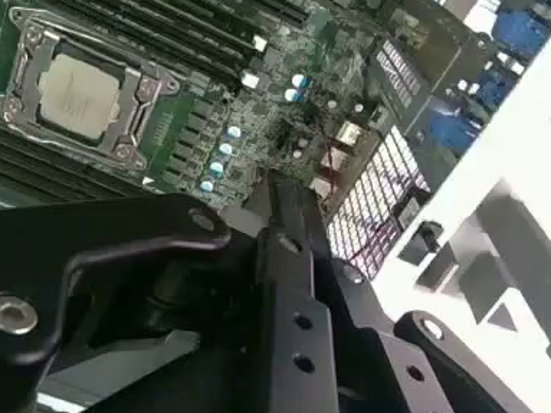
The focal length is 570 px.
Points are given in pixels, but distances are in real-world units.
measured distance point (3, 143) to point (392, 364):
0.328 metres
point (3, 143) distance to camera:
0.353 metres
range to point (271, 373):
0.078 metres
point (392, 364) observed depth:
0.094 metres
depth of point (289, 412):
0.073 metres
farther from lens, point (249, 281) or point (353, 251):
point (353, 251)
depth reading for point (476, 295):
0.408 metres
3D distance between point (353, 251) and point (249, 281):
0.171 metres
